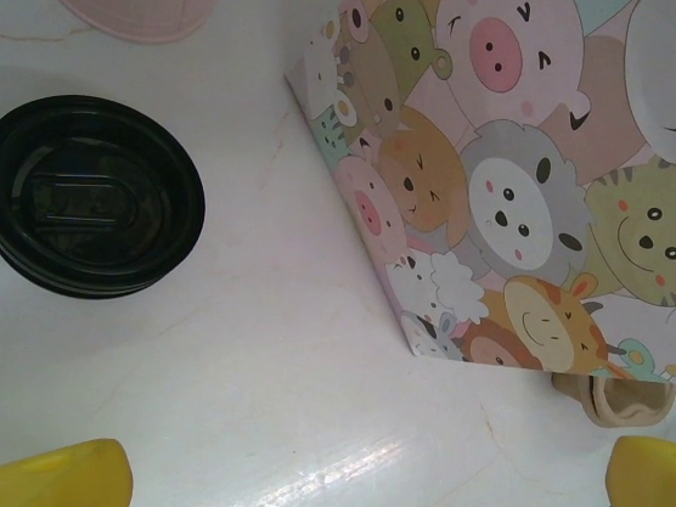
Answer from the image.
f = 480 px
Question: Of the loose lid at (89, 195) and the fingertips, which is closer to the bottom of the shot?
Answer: the fingertips

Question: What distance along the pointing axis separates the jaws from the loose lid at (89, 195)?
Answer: 14.8 centimeters

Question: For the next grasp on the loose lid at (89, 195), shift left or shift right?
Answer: left

